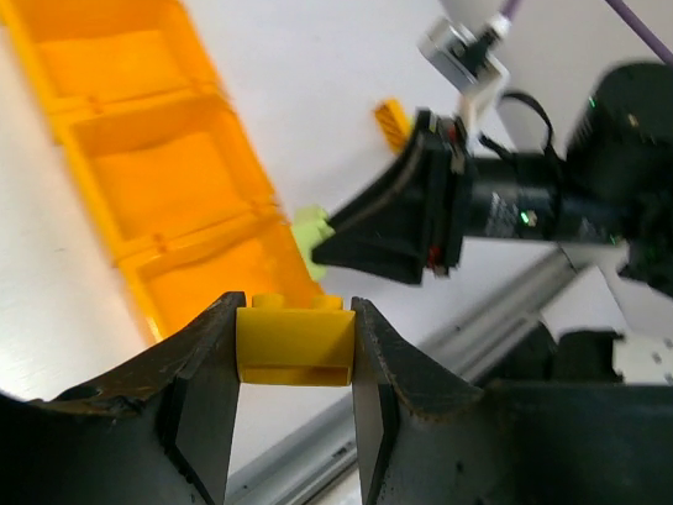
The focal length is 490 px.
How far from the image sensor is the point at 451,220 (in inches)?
12.01

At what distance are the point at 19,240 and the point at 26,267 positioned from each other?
2.4 centimetres

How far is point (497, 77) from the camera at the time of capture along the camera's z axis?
0.926 ft

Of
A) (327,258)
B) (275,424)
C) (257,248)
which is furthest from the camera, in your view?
(257,248)

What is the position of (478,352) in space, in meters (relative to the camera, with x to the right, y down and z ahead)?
(0.182, 0.129, 0.632)

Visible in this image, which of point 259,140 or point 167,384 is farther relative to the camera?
point 259,140

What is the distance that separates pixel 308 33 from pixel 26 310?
18.03 inches

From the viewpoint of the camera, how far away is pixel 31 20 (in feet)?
1.313

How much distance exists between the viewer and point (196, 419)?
3.46 inches

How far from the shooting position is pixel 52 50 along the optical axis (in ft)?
1.424

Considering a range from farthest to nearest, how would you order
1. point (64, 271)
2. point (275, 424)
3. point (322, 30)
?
point (322, 30) > point (275, 424) > point (64, 271)

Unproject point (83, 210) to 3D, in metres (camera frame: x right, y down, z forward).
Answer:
(-0.222, -0.037, 0.414)

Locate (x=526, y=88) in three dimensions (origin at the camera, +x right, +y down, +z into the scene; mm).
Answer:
(306, -265, 790)

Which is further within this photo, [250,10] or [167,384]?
[250,10]

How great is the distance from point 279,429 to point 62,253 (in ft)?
0.818

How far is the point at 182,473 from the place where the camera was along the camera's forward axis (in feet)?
0.260

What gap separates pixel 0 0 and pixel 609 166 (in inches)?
17.00

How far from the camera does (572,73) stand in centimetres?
73.2

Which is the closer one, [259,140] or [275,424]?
[275,424]

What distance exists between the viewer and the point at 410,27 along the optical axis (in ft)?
2.399

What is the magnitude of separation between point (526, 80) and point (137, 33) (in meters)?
0.593

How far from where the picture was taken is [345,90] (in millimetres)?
622

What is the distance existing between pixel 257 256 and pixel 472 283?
308mm
